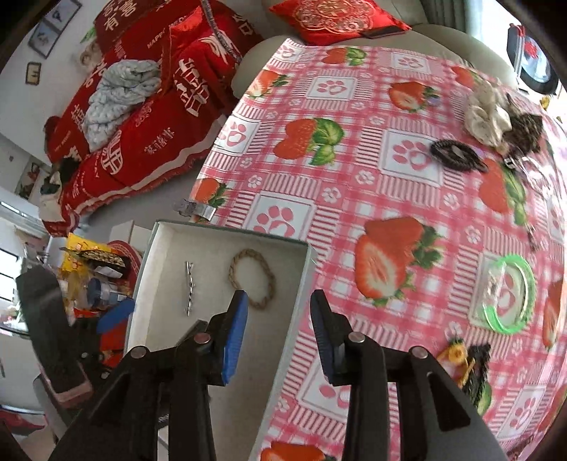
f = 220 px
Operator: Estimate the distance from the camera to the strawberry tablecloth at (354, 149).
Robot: 22.2 centimetres
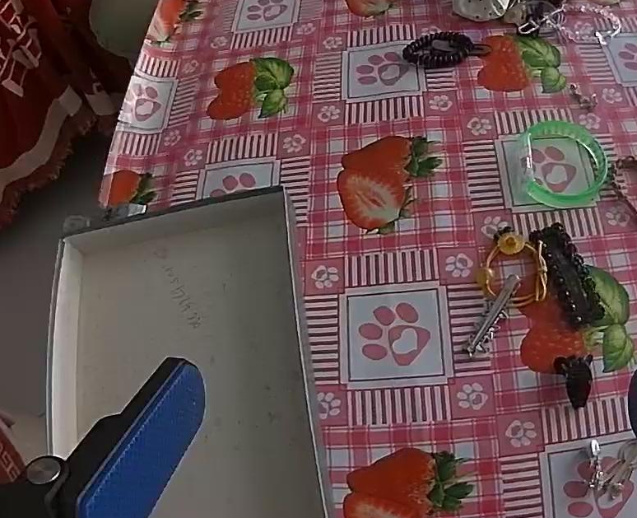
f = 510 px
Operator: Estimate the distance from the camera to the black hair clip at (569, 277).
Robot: 32.2 centimetres
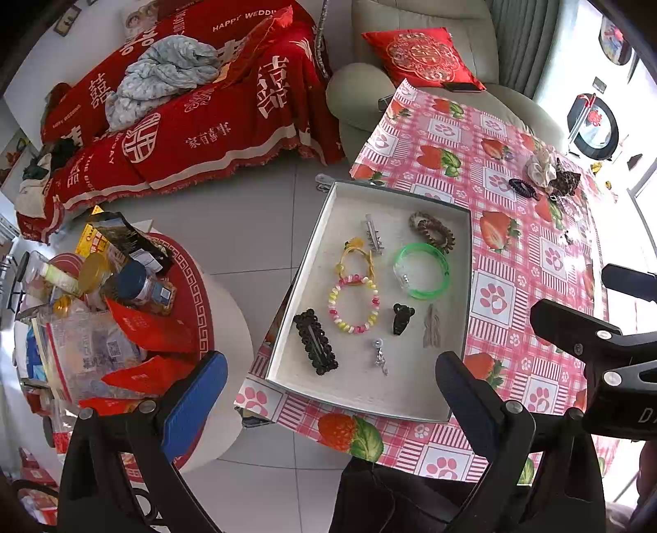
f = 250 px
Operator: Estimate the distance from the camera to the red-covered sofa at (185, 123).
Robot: 80.3 centimetres
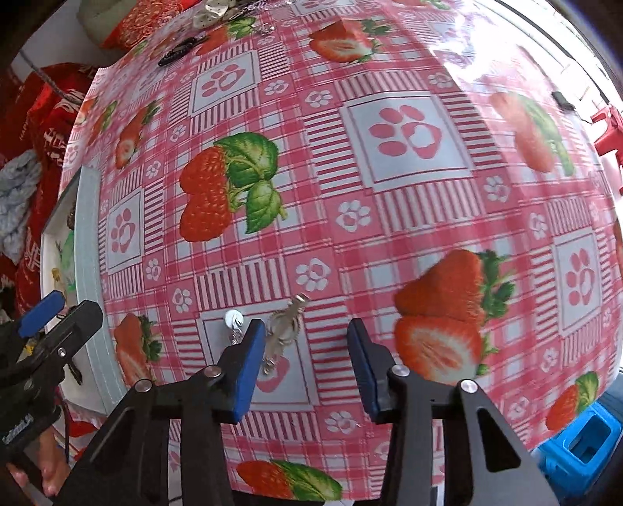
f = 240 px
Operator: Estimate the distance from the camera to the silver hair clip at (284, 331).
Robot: 13.7 centimetres
